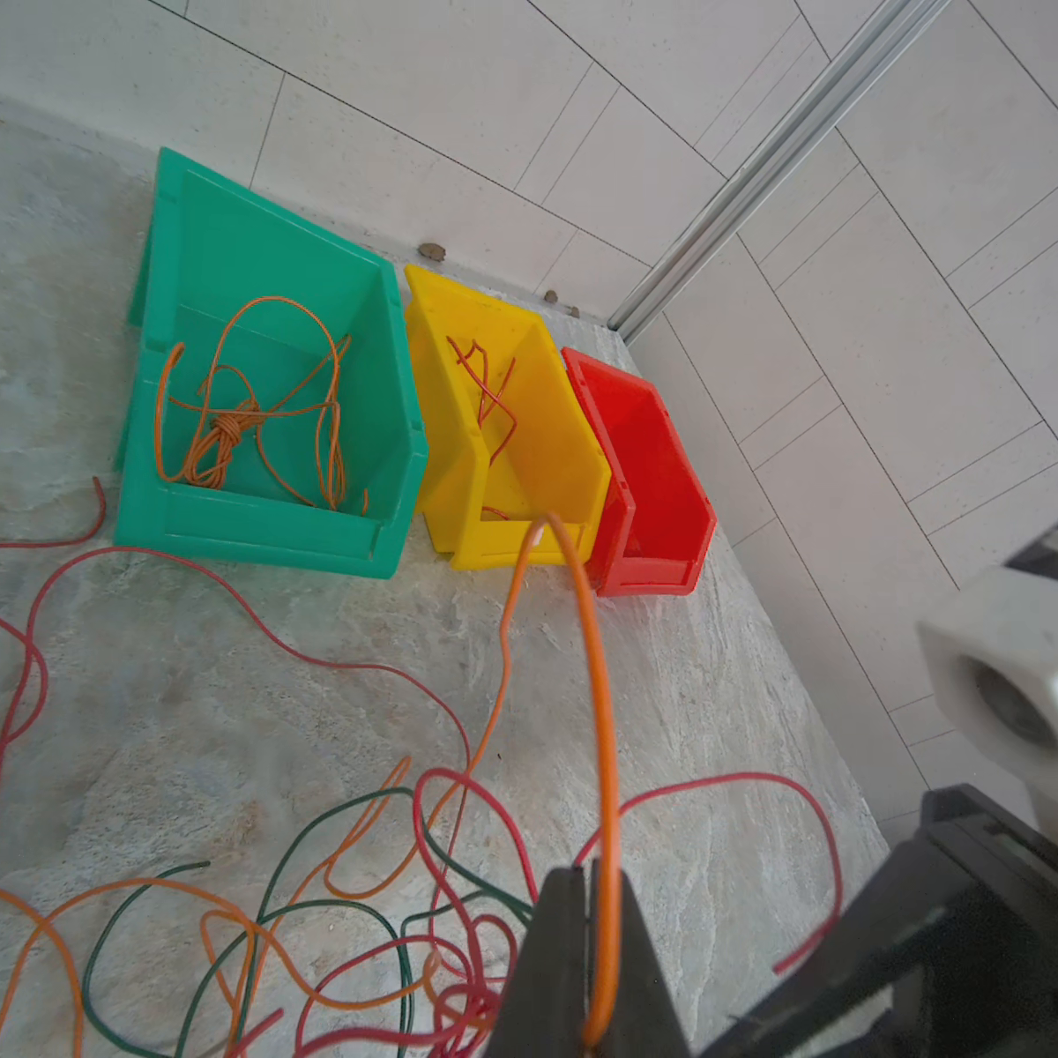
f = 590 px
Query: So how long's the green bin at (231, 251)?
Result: 18.1 cm
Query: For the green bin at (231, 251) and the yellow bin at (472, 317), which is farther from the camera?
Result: the yellow bin
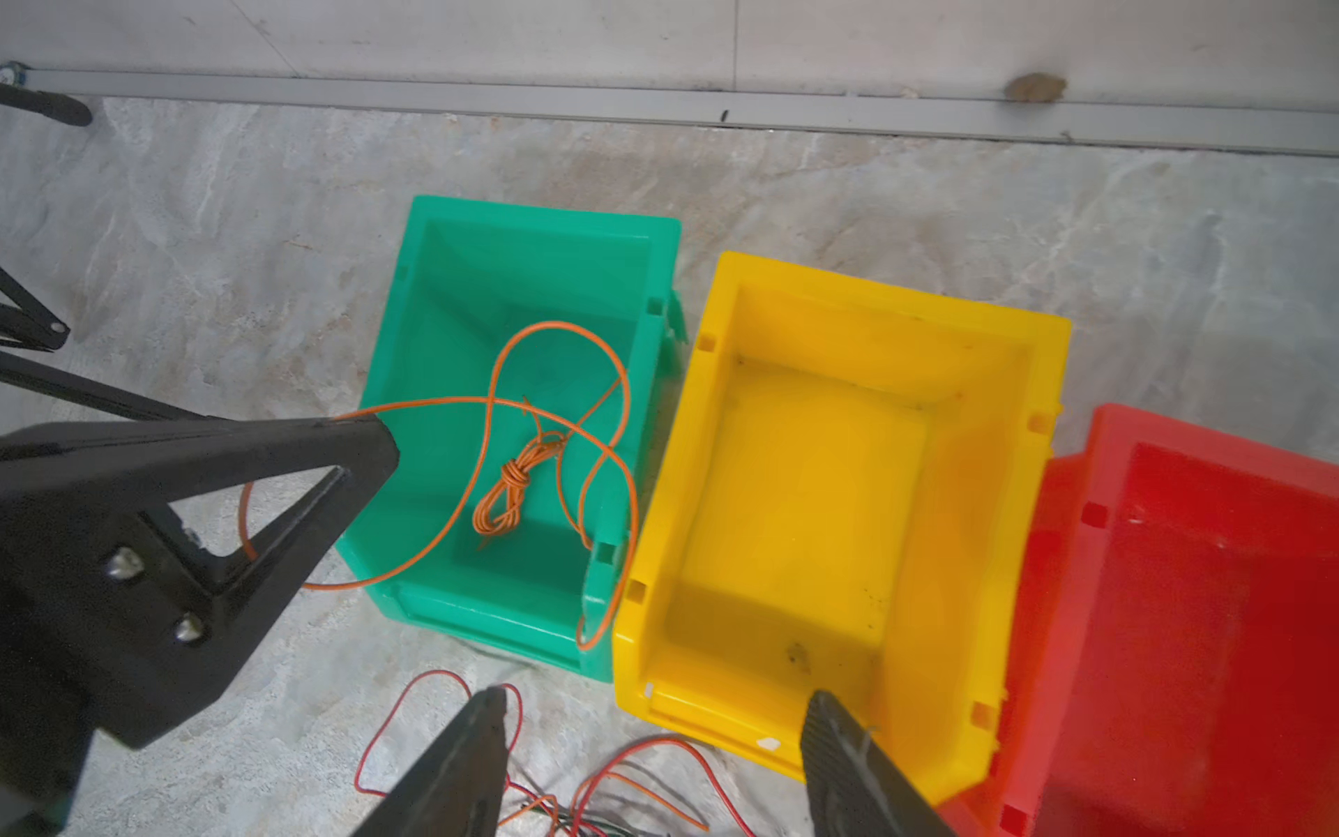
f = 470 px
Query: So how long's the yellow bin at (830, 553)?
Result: 18.3 cm
